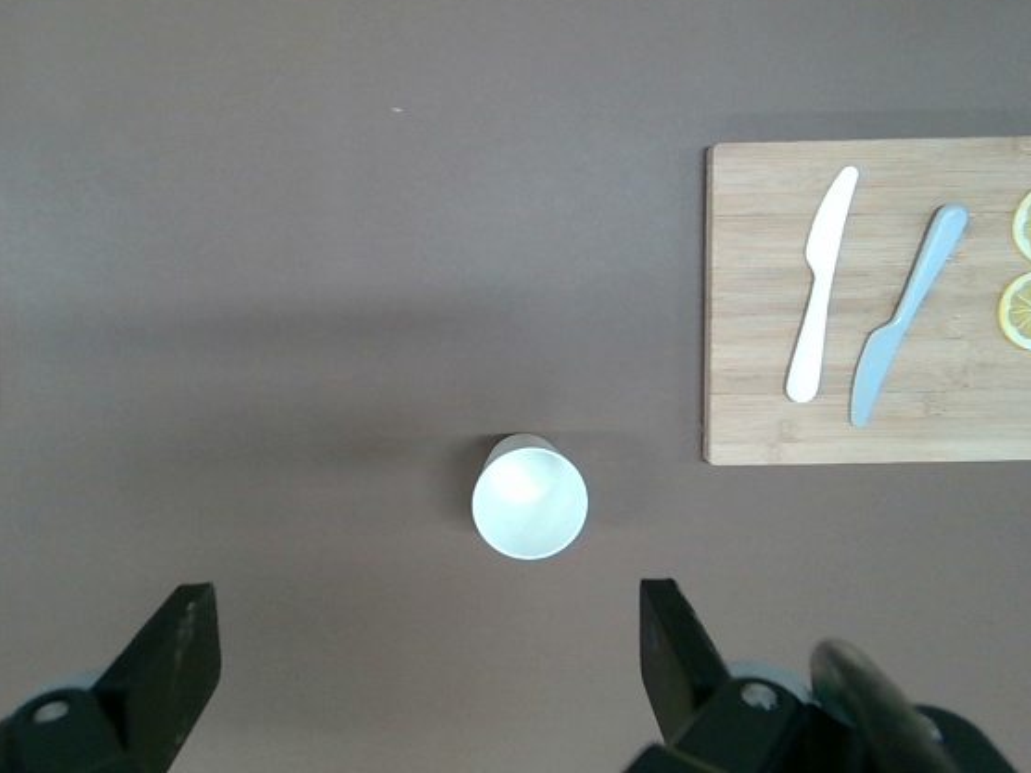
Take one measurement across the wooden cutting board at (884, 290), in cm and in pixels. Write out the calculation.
True span ≈ 23.6 cm
Edges: (884, 141), (884, 460)
Span in the image = 460 − 141 = 319 px
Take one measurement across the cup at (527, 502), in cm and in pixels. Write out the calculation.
True span ≈ 8.3 cm
Edges: (496, 550), (560, 454)
Span in the image = √((560 − 496)² + (550 − 454)²) = 115 px
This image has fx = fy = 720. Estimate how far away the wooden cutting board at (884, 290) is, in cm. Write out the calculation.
Depth = focal length × true span / span in the image = 720 × 23.6 / 319 = 53.3 cm
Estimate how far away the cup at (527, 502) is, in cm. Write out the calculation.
Depth = focal length × true span / span in the image = 720 × 8.3 / 115 = 52.0 cm
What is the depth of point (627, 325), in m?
0.546
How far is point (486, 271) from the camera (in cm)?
54.3
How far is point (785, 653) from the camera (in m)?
0.569
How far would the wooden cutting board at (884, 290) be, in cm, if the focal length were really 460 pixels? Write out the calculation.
Depth = focal length × true span / span in the image = 460 × 23.6 / 319 = 34.0 cm
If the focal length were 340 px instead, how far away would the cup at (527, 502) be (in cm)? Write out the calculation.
Depth = focal length × true span / span in the image = 340 × 8.3 / 115 = 24.5 cm
